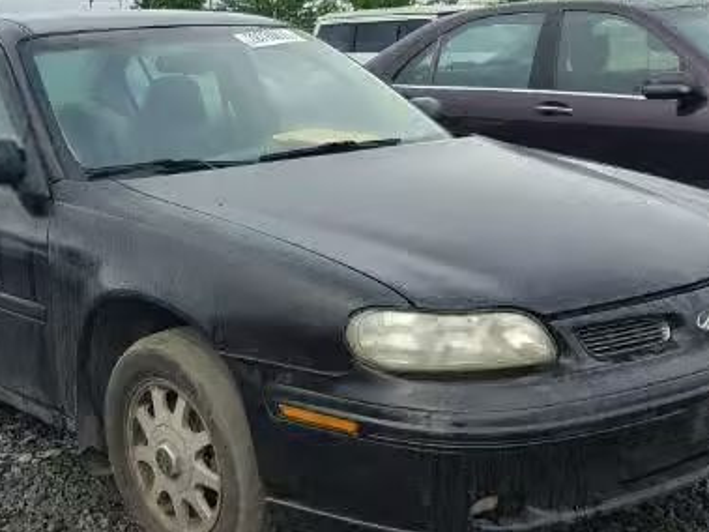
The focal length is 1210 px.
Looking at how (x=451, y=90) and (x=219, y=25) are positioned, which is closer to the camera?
(x=219, y=25)

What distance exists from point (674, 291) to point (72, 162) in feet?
5.97

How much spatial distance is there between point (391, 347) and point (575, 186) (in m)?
1.15

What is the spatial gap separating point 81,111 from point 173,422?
3.84 ft

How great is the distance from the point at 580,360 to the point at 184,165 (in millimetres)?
1469

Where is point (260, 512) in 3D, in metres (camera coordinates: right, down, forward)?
(-0.24, 0.63, 3.06)

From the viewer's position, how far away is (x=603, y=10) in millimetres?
6950

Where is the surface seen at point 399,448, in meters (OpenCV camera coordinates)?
(0.10, 0.41, 2.74)

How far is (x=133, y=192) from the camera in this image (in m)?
3.49

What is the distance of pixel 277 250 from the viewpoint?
9.96 feet

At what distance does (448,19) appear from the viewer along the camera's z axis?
7.72m

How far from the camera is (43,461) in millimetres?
4169

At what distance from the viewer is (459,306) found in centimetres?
283

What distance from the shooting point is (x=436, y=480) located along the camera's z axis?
2.74m

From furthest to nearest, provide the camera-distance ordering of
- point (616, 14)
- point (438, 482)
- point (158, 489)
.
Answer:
point (616, 14) → point (158, 489) → point (438, 482)

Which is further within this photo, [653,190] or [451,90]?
[451,90]

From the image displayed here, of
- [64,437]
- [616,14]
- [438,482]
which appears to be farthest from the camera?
[616,14]

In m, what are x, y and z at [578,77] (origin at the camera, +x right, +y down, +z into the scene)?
(1.28, -1.07, 6.98)

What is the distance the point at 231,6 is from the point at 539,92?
40206 mm

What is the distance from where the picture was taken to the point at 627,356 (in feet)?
9.63

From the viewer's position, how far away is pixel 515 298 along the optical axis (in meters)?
2.87

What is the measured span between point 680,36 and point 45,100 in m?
3.93

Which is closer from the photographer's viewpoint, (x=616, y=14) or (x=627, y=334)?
(x=627, y=334)
